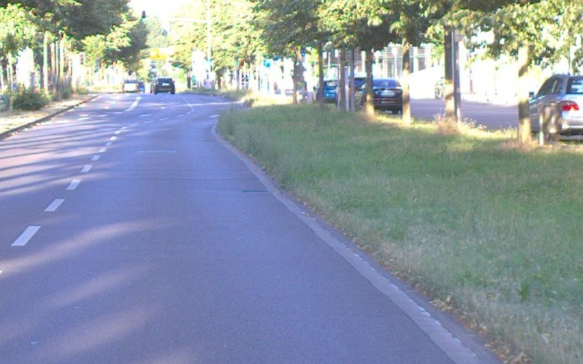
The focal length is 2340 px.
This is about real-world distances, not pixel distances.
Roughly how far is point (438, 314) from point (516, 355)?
2.38 meters

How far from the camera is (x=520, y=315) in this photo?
13487 millimetres

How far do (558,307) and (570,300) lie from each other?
1.09 ft

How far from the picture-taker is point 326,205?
28.0 metres

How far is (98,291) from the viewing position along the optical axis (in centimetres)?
1647

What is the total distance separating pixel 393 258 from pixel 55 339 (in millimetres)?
6259

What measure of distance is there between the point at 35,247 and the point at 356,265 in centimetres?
350

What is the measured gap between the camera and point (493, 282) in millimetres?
15582

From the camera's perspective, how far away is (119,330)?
13.9 m

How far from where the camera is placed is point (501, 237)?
66.7ft

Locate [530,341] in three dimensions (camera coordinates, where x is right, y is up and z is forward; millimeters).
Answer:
(1238, -817, 12266)

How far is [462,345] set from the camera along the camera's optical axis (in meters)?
13.1

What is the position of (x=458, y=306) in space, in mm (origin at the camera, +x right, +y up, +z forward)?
(1062, -783, 15020)

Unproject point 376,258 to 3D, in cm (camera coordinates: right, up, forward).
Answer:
(71, -63, 1951)

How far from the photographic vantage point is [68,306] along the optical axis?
15.3 m

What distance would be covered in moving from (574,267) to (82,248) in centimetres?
621

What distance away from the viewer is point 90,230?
23383mm

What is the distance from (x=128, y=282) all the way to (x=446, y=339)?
4272 millimetres
